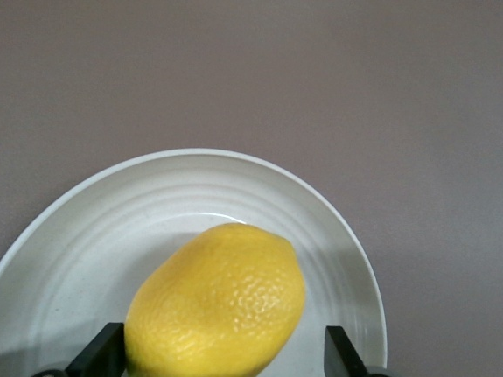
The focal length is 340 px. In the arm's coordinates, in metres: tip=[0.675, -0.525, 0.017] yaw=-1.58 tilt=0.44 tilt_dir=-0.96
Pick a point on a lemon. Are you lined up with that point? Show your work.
Lemon: at (218, 315)
Where the gripper would land: (225, 341)
Gap right in the picture ≈ -0.017 m
Gap up in the picture ≈ 0.019 m
Picture right, in the arm's axes = (cos(yaw), sin(yaw)) = (cos(-1.58), sin(-1.58)) = (-0.009, -1.000)
Picture up, in the arm's axes = (-sin(yaw), cos(yaw)) = (1.000, -0.009)
Move = gap right × picture right + gap up × picture up = -0.017 × (-0.009, -1.000) + 0.019 × (1.000, -0.009) = (0.019, 0.017) m
New position = tip + move = (0.675, -0.525) + (0.019, 0.017) = (0.694, -0.508) m
Length of the move = √(0.019² + 0.017²) = 0.025 m
Lined up (within 0.02 m)? 0.025 ≥ 0.02, so no
